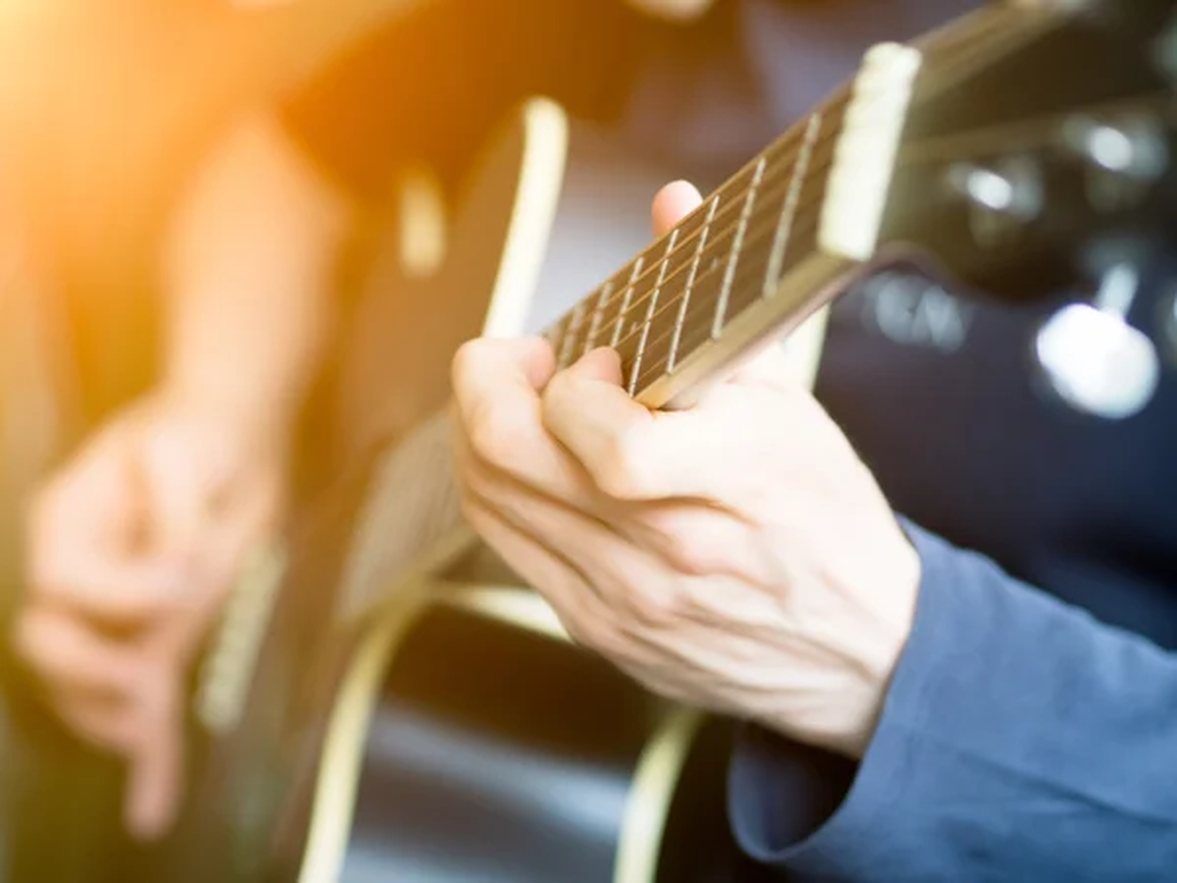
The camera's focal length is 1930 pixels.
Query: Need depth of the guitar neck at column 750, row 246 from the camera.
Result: Approx. 0.431 m
